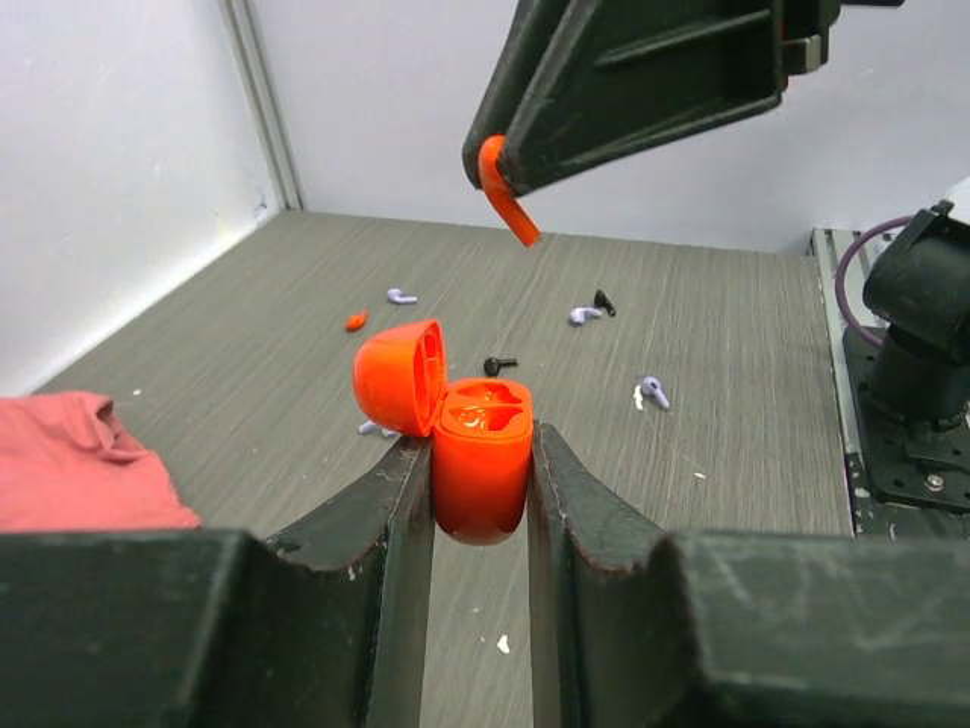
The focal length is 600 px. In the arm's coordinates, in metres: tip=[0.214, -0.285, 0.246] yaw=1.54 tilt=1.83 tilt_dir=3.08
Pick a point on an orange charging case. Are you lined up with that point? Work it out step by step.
Orange charging case: at (482, 457)
Going straight down, the gripper lands at: (476, 433)
Offset right in the image ~ 0.004 m
Offset up in the image ~ -0.029 m
Image right, in the arm's axes = (cos(yaw), sin(yaw)) = (cos(1.54), sin(1.54)) = (0.031, 1.000)
Image up, in the arm's axes = (-sin(yaw), cos(yaw)) = (-1.000, 0.031)
Move = offset right * image right + offset up * image up = 0.004 * (0.031, 1.000) + (-0.029) * (-1.000, 0.031) = (0.029, 0.003) m
Target = tip + move = (0.214, -0.285) + (0.029, 0.003) = (0.243, -0.282) m
Distance to move = sqrt(0.029**2 + 0.003**2) = 0.029 m
Lined up (within 0.02 m)? 0.029 >= 0.02, so no
